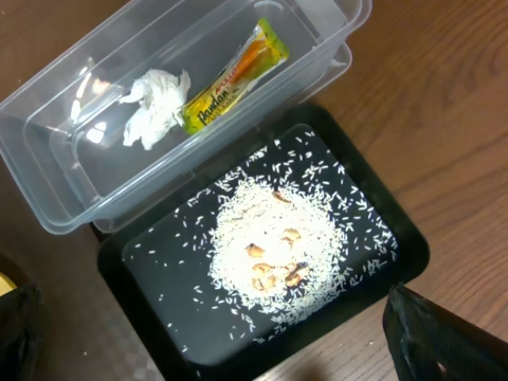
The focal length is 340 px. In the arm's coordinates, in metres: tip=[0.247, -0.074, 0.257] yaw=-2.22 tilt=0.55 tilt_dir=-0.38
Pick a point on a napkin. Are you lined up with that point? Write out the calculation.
Napkin: pixel (152, 101)
Going straight down, the gripper lands at: (253, 248)
Offset right in the image: about -0.101 m
Offset up in the image: about 0.151 m
Image right, in the arm's axes = (cos(yaw), sin(yaw)) = (cos(-2.22), sin(-2.22)) = (-0.605, -0.797)
Image up, in the arm's axes = (-sin(yaw), cos(yaw)) = (0.797, -0.605)
Move = offset right * image right + offset up * image up = -0.101 * (-0.605, -0.797) + 0.151 * (0.797, -0.605) = (0.181, -0.011) m
New position = tip + move = (0.247, -0.074) + (0.181, -0.011) = (0.428, -0.085) m
Distance to move = sqrt(0.181^2 + (-0.011)^2) = 0.181 m
Lined up (within 0.02 m)? 0.181 >= 0.02, so no
